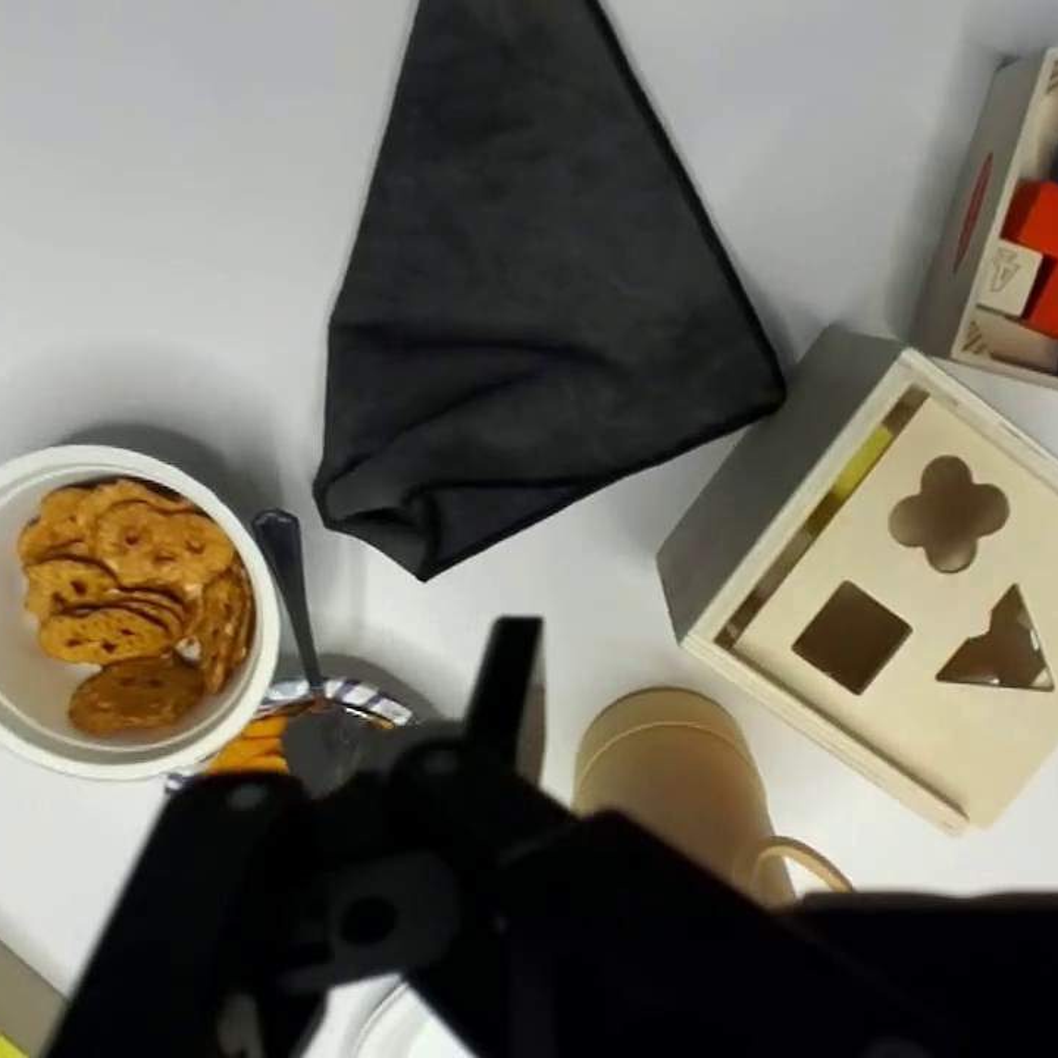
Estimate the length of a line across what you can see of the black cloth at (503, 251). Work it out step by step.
True size ≈ 18.0 cm
Opposite edges: (328, 336), (683, 165)
Size in the image = √((683 − 328)² + (336 − 165)²) = 394 px
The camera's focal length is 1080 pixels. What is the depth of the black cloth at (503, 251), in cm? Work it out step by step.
Depth = focal length × true size ÷ size in the image = 1080 × 18.0 ÷ 394 = 49.3 cm
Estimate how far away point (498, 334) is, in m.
0.507
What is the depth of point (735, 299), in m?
0.500
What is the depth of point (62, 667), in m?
0.518
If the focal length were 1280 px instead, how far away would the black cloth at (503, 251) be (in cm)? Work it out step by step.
Depth = focal length × true size ÷ size in the image = 1280 × 18.0 ÷ 394 = 58.5 cm
